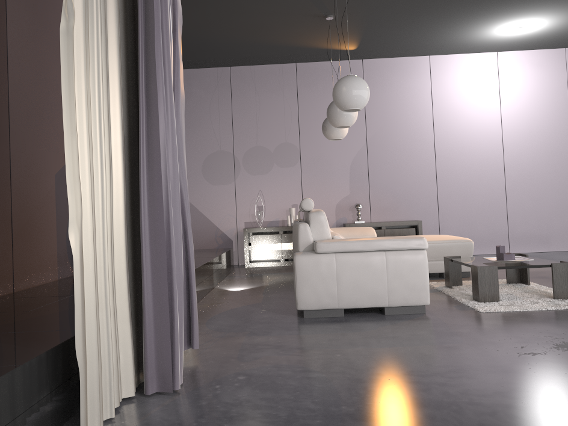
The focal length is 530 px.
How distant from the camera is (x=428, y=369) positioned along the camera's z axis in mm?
2472

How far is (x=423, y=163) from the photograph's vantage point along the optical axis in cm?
793

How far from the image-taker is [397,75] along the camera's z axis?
7938mm

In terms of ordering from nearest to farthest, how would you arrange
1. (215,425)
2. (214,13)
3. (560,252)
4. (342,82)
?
(215,425)
(342,82)
(214,13)
(560,252)

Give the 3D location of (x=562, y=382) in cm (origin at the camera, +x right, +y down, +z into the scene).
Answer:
(113, 69, 222)

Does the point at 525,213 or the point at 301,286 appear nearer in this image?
the point at 301,286

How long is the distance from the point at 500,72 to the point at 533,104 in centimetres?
68

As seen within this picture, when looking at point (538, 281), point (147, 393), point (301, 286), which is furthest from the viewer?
point (538, 281)

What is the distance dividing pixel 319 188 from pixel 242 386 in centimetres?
578

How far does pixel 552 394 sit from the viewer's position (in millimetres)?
2095

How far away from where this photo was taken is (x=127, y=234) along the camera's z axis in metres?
2.29

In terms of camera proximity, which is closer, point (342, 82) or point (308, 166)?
point (342, 82)

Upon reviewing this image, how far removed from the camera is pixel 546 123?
789cm

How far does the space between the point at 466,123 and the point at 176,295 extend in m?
6.64

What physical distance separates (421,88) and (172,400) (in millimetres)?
6780

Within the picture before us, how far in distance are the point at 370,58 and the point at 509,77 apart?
6.83 ft

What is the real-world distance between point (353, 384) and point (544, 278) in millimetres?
3681

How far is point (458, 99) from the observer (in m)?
7.92

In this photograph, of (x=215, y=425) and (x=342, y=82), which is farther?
(x=342, y=82)

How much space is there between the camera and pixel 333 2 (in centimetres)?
569

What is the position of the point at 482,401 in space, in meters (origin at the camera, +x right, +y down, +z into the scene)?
(0.75, 0.71, 2.05)

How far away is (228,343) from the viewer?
3.12 metres

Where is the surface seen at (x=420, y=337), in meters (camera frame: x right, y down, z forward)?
(0.78, 0.71, 3.07)
